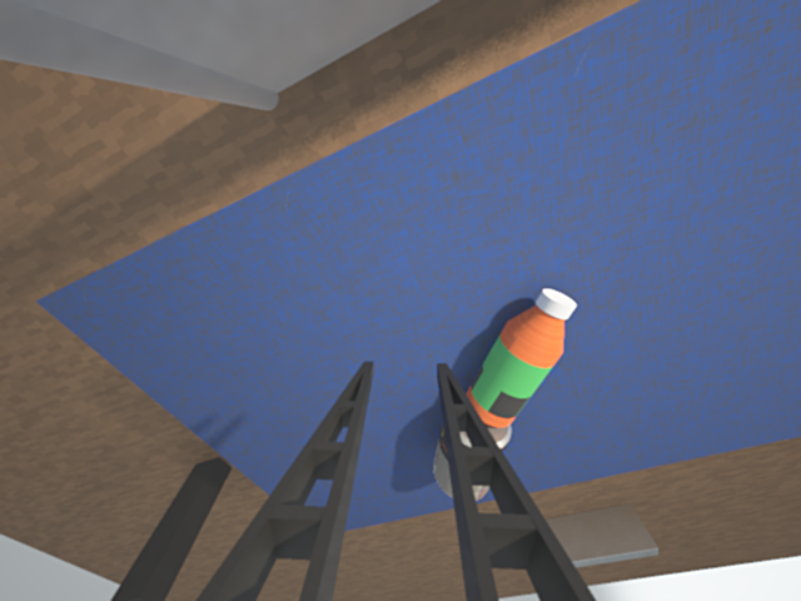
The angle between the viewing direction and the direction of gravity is 30°.
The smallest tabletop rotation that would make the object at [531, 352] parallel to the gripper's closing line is 74°.
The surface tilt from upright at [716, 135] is 90°.
